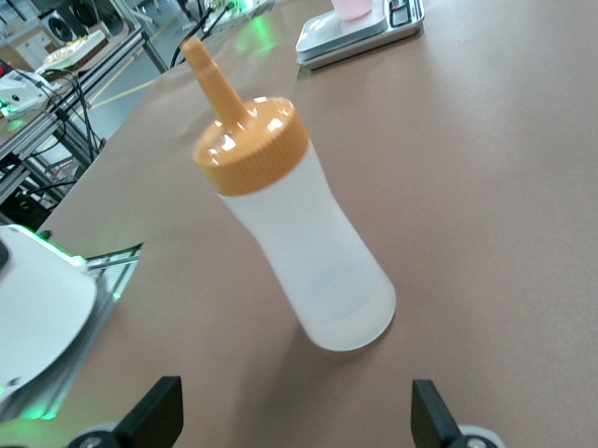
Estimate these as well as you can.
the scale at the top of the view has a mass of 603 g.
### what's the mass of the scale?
603 g

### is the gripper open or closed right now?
it's open

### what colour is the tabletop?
brownish tan

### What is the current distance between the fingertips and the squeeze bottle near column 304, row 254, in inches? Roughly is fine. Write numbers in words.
Three inches

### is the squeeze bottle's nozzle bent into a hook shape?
no, the nozzle is straight.

